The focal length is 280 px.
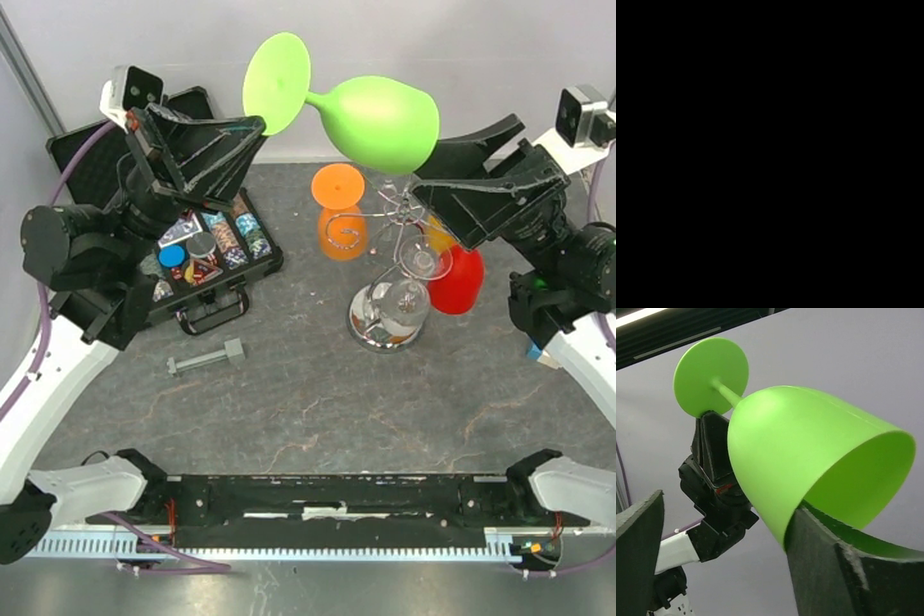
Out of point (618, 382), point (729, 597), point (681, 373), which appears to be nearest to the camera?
point (681, 373)

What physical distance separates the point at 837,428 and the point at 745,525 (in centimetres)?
33.1

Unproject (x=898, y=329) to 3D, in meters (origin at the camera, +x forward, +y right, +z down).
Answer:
(0.803, 0.337, -0.356)

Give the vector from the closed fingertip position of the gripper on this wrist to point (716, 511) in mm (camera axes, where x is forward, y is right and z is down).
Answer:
(264, -55, 57)

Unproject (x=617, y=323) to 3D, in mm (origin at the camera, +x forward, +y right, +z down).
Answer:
(2308, -1371, -1261)

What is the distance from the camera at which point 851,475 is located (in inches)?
6.78

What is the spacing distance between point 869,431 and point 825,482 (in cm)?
6.0

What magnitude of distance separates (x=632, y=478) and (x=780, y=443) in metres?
0.797

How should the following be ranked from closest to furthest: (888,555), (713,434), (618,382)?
(888,555), (713,434), (618,382)

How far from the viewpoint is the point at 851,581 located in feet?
0.227

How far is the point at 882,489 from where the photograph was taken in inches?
6.78

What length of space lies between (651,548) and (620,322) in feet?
9.389

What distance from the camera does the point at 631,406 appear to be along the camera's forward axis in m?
0.777

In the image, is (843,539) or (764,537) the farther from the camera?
(764,537)

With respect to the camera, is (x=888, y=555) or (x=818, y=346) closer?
(x=888, y=555)

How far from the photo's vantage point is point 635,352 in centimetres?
301.4

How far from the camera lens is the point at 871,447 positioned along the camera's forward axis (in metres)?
0.157

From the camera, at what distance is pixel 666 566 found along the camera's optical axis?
1.632 feet

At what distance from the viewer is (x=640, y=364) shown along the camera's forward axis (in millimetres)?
768

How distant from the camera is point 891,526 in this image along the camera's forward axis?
2.816 ft

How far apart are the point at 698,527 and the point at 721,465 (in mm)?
158

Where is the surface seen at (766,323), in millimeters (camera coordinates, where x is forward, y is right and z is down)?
(779, -12, -385)

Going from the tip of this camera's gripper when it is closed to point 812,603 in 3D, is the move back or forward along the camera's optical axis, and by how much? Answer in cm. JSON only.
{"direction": "back", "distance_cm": 4.8}

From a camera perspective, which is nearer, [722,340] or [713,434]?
[722,340]

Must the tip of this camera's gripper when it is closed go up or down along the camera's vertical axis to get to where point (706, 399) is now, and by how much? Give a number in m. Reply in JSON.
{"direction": "up", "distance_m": 0.075}

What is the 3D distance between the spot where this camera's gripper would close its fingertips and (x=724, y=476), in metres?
0.158

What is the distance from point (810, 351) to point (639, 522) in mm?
786
